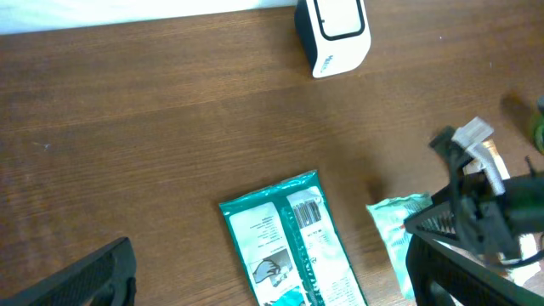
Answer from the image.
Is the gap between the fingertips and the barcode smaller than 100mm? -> No.
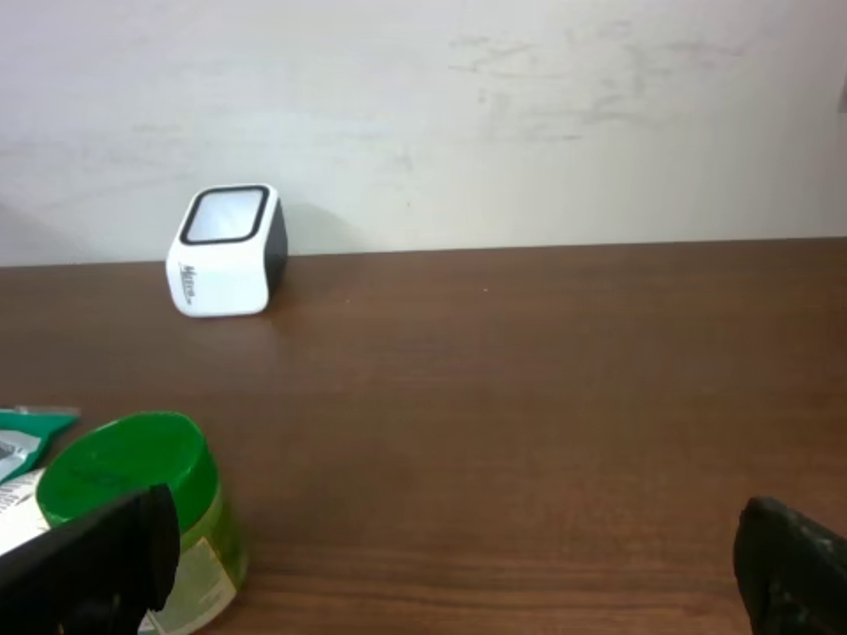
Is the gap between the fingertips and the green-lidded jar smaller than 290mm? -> Yes.
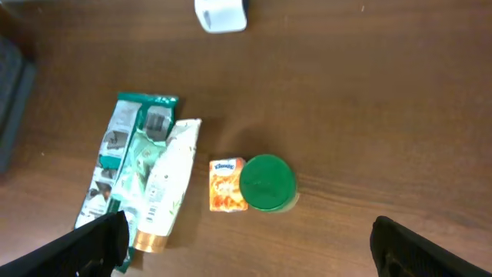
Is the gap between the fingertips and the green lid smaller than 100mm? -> No.
